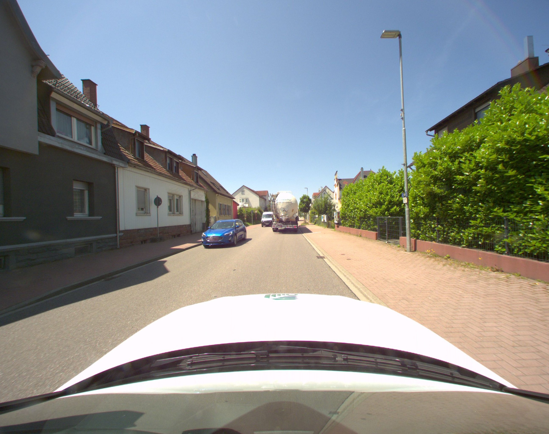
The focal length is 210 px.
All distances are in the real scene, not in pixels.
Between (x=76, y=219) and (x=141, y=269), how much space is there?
14.5 feet

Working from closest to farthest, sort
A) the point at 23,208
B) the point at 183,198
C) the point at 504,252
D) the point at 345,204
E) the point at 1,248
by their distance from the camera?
the point at 504,252 → the point at 1,248 → the point at 23,208 → the point at 345,204 → the point at 183,198

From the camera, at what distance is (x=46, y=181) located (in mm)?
7375

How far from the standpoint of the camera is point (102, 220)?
9.64 metres

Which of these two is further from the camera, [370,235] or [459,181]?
[370,235]

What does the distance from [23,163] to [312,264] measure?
393 inches

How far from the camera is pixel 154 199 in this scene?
13.7 metres

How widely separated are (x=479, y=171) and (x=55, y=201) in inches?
527

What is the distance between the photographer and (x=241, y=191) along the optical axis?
232ft

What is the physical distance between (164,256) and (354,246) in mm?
8581

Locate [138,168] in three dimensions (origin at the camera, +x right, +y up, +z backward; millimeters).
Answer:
(-8155, 2701, -11989)

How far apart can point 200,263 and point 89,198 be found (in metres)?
6.54

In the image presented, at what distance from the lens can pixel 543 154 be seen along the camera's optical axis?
4122 mm

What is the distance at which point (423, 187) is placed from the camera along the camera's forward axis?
21.4ft

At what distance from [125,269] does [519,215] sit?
34.5 feet

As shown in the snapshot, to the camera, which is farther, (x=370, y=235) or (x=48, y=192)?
(x=370, y=235)

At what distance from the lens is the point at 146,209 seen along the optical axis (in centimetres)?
1305

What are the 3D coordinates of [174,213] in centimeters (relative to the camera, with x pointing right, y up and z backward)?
(-830, 16, -1637)

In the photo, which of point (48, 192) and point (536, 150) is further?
point (48, 192)

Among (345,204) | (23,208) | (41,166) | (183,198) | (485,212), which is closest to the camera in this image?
(485,212)

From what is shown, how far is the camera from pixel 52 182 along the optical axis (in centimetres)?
757

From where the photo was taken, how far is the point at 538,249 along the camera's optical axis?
13.3ft

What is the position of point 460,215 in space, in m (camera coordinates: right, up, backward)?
(5.09, 0.01, -5.72)
